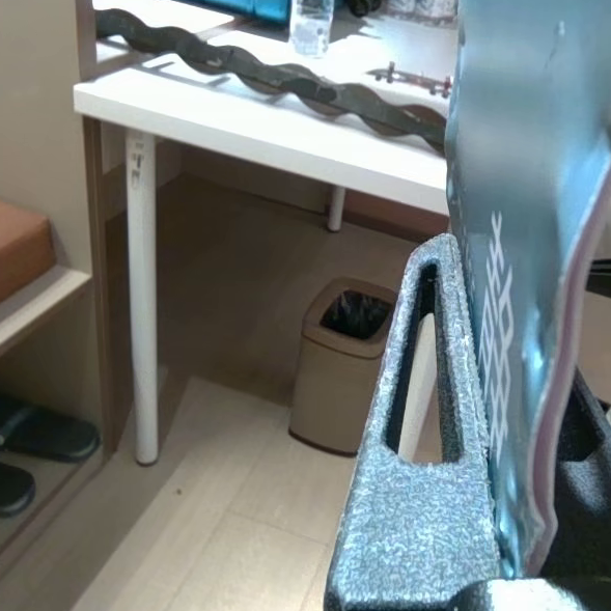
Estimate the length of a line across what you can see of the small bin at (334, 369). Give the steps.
Actual span ≈ 34.7 cm
Edge pixels: (316, 446), (357, 280)
Span in the image = √((357 − 316)² + (446 − 280)²) = 171 px
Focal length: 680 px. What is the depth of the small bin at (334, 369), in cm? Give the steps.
Depth = focal length × actual span ÷ span in the image = 680 × 34.7 ÷ 171 = 138.0 cm
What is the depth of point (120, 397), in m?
1.257
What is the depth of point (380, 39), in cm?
122.9
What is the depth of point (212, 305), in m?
1.698
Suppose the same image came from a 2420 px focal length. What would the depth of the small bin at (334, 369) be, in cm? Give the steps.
Depth = focal length × actual span ÷ span in the image = 2420 × 34.7 ÷ 171 = 491.1 cm
